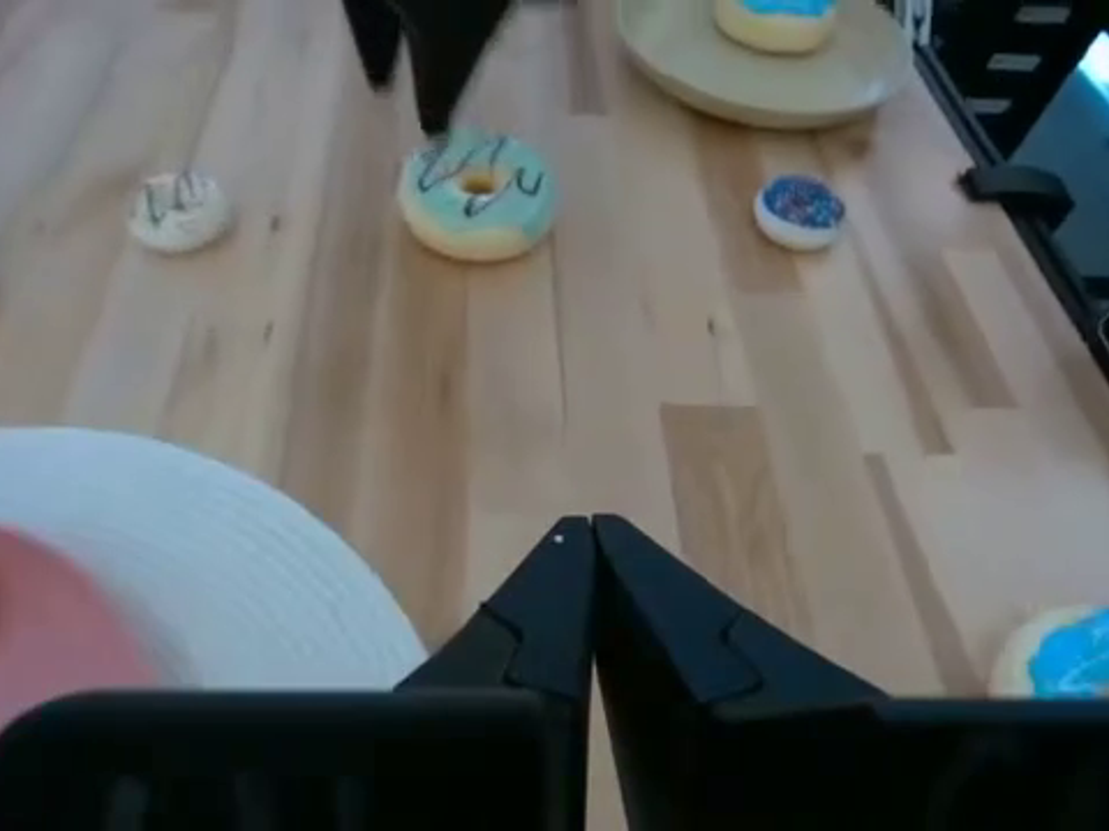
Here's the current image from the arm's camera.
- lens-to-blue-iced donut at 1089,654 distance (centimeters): 25.8
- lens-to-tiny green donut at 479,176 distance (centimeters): 38.9
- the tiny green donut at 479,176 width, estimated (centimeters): 7.9
